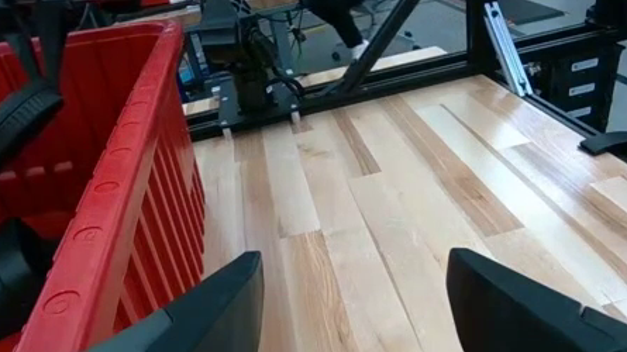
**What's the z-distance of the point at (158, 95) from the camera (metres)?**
0.285 metres

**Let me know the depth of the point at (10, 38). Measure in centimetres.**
38.5 centimetres

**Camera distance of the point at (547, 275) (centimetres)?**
36.8 centimetres

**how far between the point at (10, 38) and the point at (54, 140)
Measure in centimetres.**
17.3 centimetres

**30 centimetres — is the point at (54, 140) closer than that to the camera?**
no

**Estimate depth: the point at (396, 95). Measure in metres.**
0.768 metres

